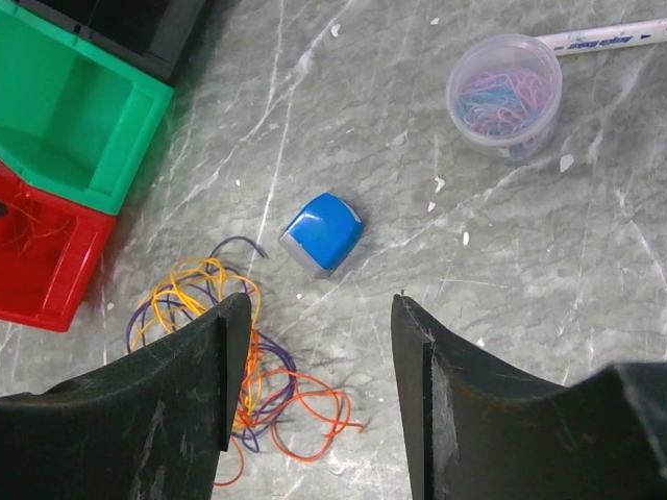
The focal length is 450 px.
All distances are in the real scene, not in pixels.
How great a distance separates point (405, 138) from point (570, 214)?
11.8cm

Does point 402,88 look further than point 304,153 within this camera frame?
No

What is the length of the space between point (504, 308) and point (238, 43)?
0.301 m

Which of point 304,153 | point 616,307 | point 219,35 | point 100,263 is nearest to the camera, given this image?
point 616,307

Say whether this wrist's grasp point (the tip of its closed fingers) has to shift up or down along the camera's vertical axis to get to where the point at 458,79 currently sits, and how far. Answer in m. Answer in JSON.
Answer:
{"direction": "up", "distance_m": 0.113}

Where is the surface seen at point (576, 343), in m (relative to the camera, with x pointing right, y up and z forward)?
(0.145, -0.055, 0.266)

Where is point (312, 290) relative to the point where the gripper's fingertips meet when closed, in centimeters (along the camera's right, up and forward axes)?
(-1.2, -1.2, 19.0)

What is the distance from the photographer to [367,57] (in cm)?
33.2

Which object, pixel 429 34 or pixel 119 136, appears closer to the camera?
pixel 429 34

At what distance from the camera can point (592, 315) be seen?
0.864ft

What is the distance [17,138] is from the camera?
42.7 cm

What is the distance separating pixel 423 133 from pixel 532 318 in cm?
14.1

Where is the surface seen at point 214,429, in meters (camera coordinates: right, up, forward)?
(-0.028, -0.043, 0.107)

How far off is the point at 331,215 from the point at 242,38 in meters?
0.185

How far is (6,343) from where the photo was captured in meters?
0.487

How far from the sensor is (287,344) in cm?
34.6

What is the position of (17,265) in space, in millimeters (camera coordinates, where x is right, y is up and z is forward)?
(-318, -15, 453)

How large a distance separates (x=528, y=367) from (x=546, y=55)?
179 millimetres

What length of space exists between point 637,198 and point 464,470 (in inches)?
10.02

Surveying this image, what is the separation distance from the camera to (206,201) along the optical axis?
385 mm

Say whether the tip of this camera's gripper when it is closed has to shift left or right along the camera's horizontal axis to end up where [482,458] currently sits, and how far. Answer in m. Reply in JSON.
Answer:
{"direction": "right", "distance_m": 0.024}

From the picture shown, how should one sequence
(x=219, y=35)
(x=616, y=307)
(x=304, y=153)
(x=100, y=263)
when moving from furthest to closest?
(x=100, y=263)
(x=219, y=35)
(x=304, y=153)
(x=616, y=307)

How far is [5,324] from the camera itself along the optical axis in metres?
0.489

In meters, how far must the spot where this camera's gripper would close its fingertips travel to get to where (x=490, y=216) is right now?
0.180

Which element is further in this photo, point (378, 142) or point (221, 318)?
point (378, 142)

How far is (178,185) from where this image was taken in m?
0.400

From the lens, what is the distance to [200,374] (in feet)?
0.318
